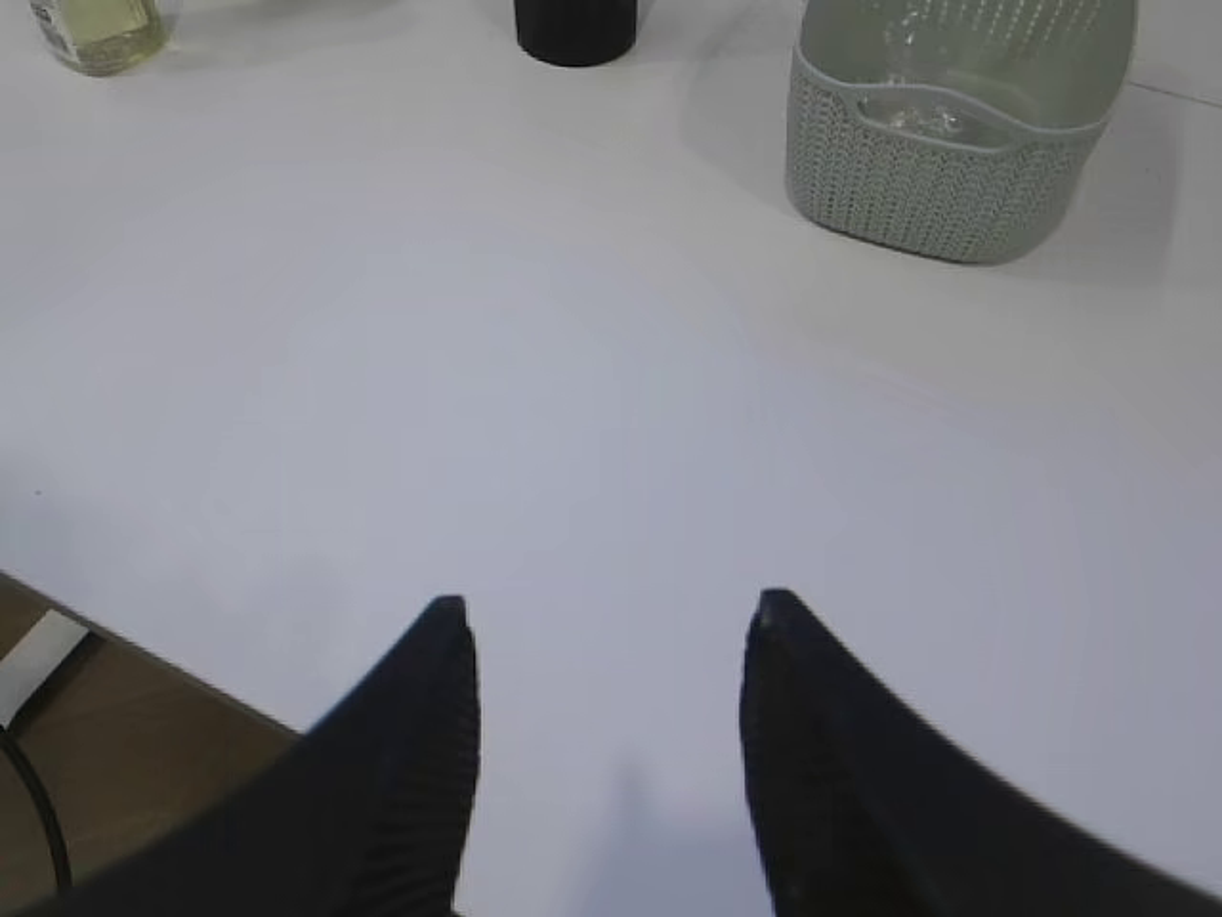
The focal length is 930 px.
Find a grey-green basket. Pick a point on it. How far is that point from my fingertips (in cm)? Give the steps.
Where the fingertips would meet: pixel (605, 619), depth ≈ 12.1 cm
Grey-green basket: pixel (946, 172), depth ≈ 44.0 cm
Ahead = object depth - fingertip depth = 44.0 - 12.1 = 31.9 cm
Right of the fingertips ≈ 15.6 cm
Down from the fingertips ≈ -14.2 cm
Total distance = √(ahead² + right² + down²) = √(31.9² + 15.6² + (-14.2)²) = 38.2 cm
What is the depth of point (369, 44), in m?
0.607
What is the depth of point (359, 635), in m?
0.355
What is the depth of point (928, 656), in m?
0.354
